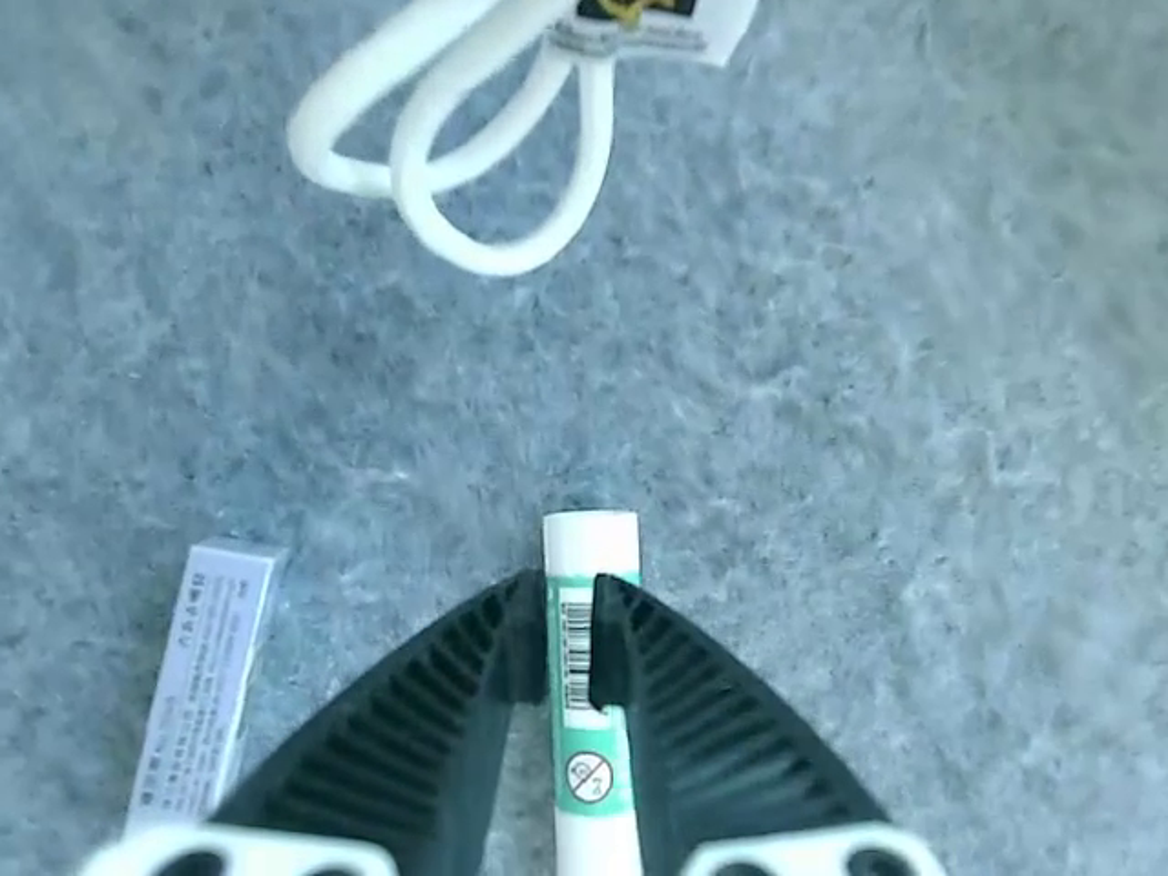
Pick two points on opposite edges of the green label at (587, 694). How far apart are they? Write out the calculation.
True size ≈ 4.6 cm
Edges: (581, 577), (595, 814)
Apparent size = √((595 - 581)² + (814 - 577)²) = 237 px
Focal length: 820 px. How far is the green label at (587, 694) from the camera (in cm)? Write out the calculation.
Distance from the camera = focal length · true size / apparent size = 820 · 4.6 / 237 = 15.9 cm
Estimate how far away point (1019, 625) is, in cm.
19.4
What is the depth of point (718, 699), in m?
0.100
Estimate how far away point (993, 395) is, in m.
0.196
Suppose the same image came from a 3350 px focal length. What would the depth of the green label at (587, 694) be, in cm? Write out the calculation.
Distance from the camera = focal length · true size / apparent size = 3350 · 4.6 / 237 = 65.0 cm
